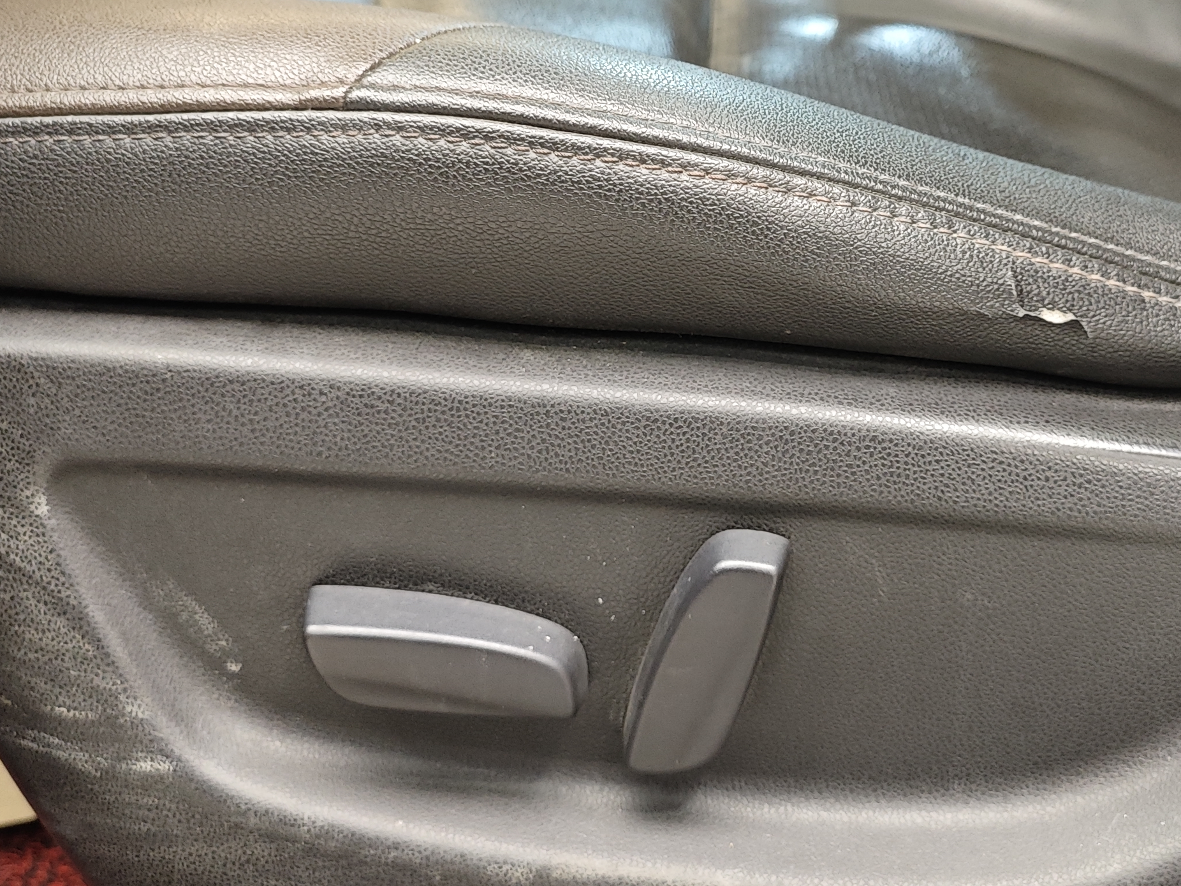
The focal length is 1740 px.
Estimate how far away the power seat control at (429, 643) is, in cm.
57.2
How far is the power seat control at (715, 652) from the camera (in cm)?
57.2
